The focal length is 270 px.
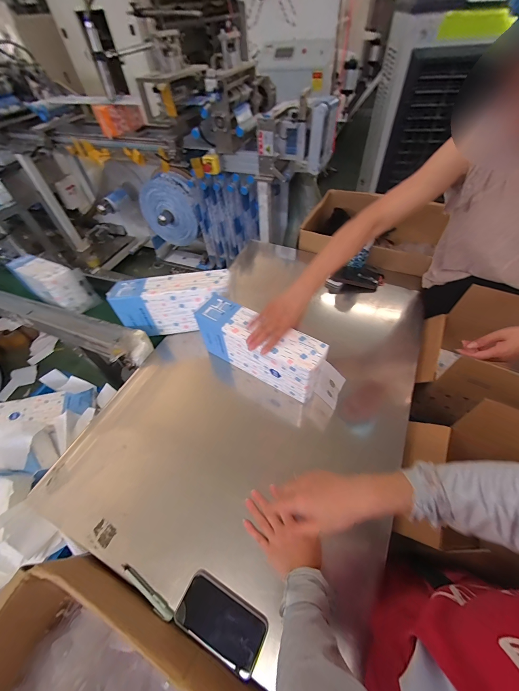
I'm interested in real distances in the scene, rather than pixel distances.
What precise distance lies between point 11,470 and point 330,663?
0.988 metres

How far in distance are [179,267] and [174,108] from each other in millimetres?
973

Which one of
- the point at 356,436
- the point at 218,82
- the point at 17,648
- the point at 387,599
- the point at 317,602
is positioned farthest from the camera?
the point at 356,436

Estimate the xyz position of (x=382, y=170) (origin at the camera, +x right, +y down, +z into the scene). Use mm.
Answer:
(646, -914, 1404)

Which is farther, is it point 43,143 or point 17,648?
point 43,143

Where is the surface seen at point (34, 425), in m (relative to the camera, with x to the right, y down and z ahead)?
(-0.772, 0.275, 0.920)

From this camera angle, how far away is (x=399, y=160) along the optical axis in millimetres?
1366

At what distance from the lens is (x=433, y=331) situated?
32.07 inches

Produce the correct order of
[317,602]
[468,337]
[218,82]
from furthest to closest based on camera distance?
1. [218,82]
2. [468,337]
3. [317,602]

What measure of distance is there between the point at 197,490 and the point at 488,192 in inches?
36.62

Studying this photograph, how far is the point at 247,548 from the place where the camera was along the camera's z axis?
59.2 cm

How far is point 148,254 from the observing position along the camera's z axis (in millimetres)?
2298

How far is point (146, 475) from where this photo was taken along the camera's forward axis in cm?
61.8

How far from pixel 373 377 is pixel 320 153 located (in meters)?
0.997

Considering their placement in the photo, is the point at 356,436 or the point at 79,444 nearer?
the point at 79,444

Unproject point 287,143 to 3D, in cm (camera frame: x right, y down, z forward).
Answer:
(12.0, -86.4, 114.4)

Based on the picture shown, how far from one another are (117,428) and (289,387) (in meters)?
0.438

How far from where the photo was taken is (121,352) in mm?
774

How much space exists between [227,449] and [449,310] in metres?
0.791

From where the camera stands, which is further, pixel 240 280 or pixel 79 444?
pixel 240 280

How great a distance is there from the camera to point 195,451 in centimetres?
70.9

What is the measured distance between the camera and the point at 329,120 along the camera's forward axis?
1078mm

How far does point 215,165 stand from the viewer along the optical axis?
4.077 ft
